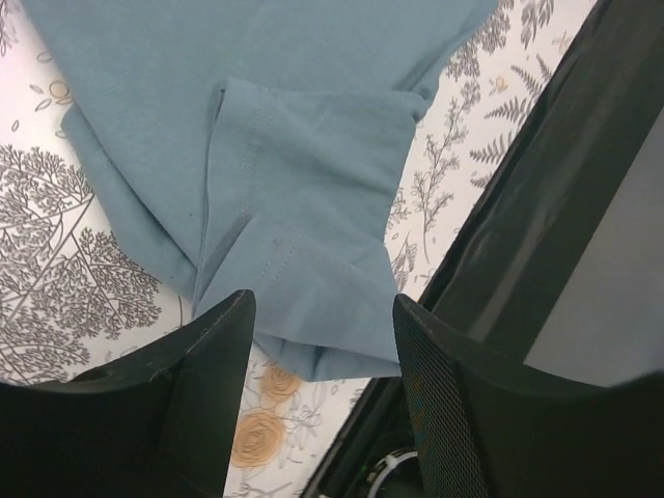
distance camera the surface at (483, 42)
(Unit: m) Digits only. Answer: 0.279
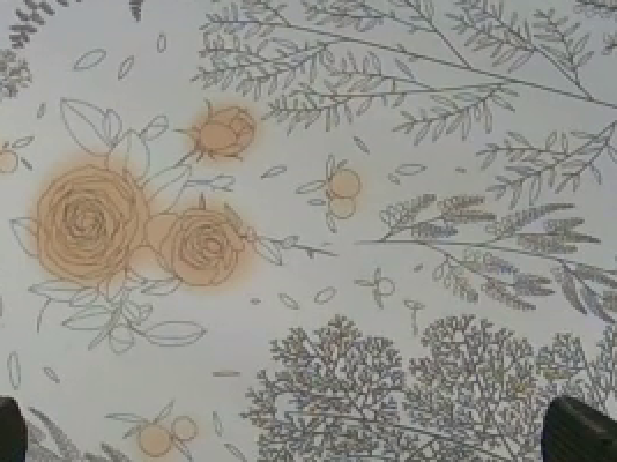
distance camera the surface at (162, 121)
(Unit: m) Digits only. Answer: 0.315
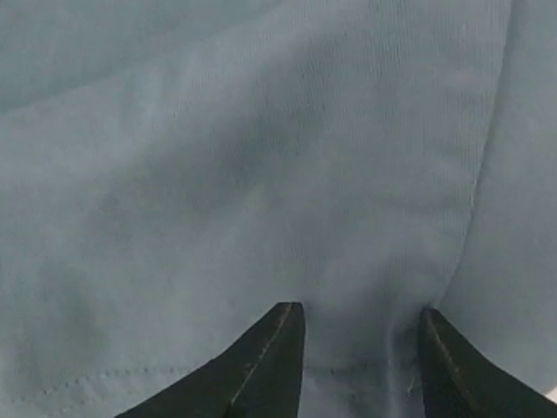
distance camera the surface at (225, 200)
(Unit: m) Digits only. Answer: 0.157
